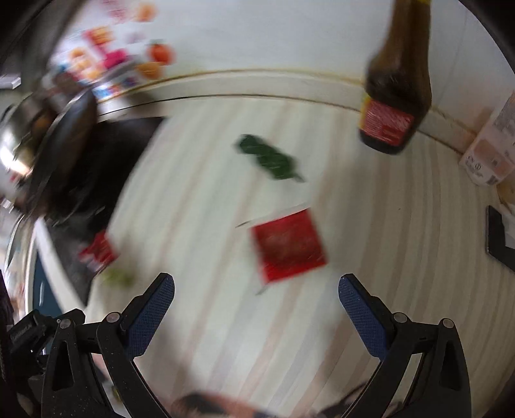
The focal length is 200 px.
Let's figure out how wide the flat red packet is. Measure in mm. Just the number.
63
What's the distance between the red wrapper at (98, 252) and the flat red packet at (287, 247), in mm? Just the number.
282
How much distance lies between the brown sauce bottle at (396, 99) and the dark green scrap at (268, 158), point to point, in mm? Just the number.
161
